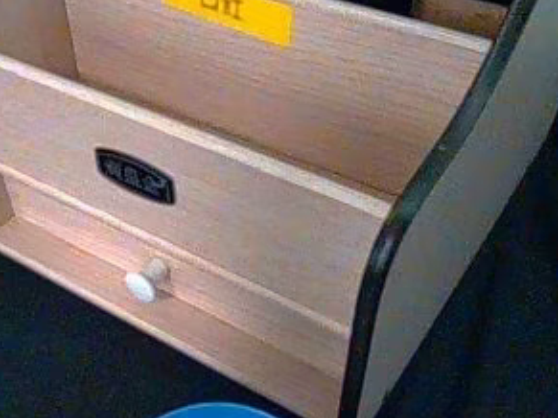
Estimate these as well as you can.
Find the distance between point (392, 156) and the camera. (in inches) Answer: In this image, the depth of point (392, 156) is roughly 9.7 in.
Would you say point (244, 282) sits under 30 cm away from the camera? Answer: Yes.
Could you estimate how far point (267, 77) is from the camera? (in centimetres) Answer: Point (267, 77) has a depth from the camera of 25.5 cm.
